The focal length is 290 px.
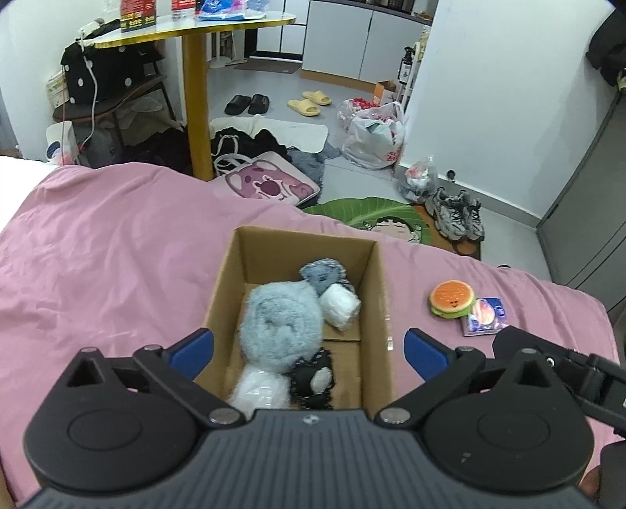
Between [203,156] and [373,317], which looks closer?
[373,317]

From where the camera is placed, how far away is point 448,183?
1128 mm

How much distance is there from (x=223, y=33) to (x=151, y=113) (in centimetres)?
155.2

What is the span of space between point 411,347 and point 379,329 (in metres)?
0.115

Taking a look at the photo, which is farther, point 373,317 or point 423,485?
point 373,317

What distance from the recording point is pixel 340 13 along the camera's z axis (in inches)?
58.18

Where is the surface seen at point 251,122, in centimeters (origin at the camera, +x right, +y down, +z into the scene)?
(-29.2, -70.5, 133.9)

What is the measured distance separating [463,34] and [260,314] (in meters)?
1.163

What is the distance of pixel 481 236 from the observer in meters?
0.996

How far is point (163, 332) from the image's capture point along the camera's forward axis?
10.97 inches

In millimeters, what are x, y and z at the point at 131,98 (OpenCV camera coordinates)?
(-631, -580, 770)

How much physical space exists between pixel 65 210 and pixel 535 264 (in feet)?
5.270

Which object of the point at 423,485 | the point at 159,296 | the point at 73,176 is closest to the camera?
the point at 423,485

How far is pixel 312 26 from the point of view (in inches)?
62.98

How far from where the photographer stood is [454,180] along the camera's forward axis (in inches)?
43.61

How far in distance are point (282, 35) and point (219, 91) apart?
99.9 cm

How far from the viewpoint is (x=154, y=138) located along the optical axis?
0.984 m

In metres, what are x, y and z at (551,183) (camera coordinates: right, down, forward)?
(1.161, -0.375, 0.990)

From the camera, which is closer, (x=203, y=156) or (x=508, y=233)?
(x=203, y=156)

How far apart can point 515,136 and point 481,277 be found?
1.004 metres

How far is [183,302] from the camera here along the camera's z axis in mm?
306

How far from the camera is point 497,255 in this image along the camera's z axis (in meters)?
1.033

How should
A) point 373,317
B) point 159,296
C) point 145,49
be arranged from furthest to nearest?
point 145,49 → point 159,296 → point 373,317
